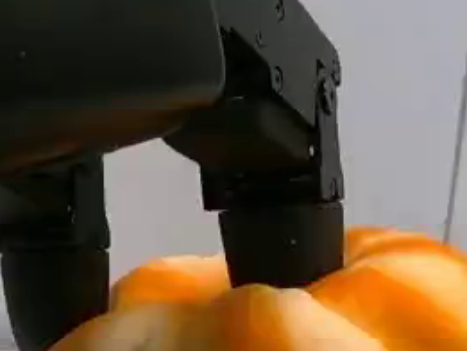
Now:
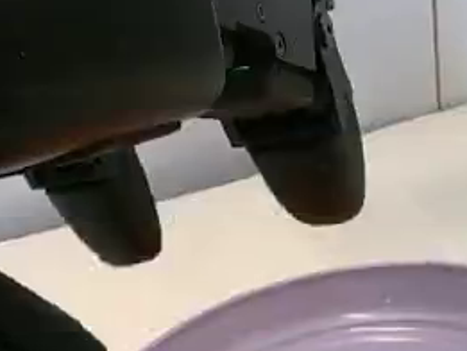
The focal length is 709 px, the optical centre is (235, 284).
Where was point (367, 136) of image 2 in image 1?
hidden
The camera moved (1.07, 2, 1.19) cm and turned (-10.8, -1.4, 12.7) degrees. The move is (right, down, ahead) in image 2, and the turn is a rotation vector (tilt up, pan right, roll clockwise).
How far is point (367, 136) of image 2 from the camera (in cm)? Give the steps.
In image 1: hidden, so can't triangulate
Depth by eye ≈ 50.8 cm
